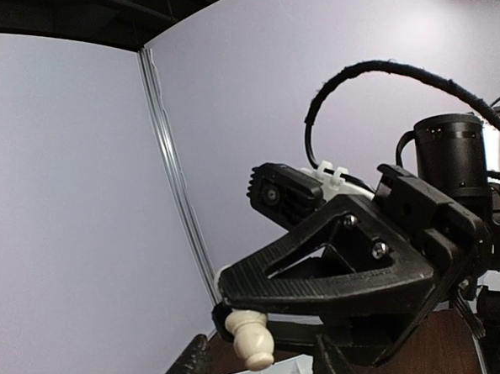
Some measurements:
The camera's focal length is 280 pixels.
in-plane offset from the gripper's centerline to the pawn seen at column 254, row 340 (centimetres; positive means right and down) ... (-0.3, -1.3)
